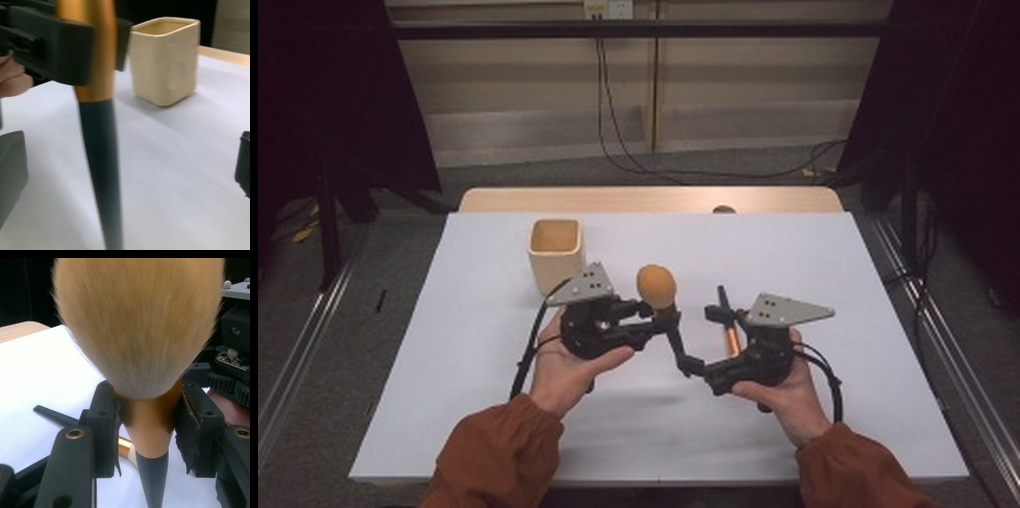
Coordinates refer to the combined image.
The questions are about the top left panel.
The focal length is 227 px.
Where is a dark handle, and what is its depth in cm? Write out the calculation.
Position in the image: (99, 151)
Endpoints: (91, 177), (118, 174)
Span in the image = √((118 − 91)² + (177 − 174)²) = 27 px
Real span ≈ 1.1 cm
Distance from the camera = focal length × real span ÷ span in the image = 227 × 1.1 ÷ 27 = 9.2 cm
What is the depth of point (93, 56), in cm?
7.8
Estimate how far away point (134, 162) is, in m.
0.258
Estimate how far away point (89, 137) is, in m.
0.089
